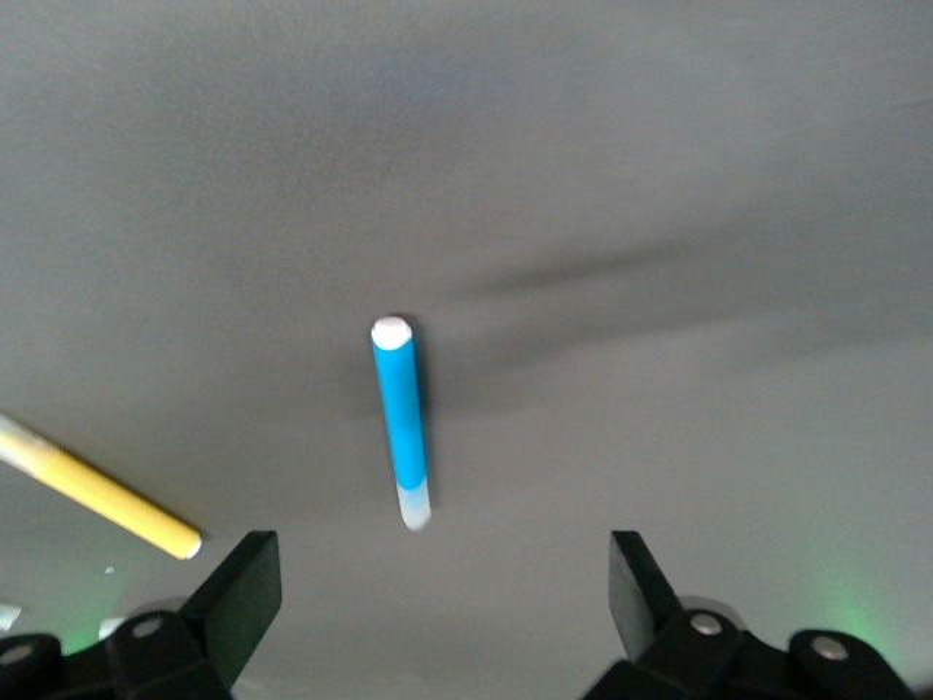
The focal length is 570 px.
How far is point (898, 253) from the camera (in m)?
0.19
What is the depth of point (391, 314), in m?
0.21
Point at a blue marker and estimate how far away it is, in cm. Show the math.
Location: (403, 425)
Edge pixels: (385, 426), (424, 420)
Size in the image = √((424 - 385)² + (426 - 420)²) = 39 px
Actual size ≈ 1.7 cm
Distance = focal length · actual size / size in the image = 570 · 1.7 / 39 = 24.8 cm
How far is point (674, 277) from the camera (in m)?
0.20
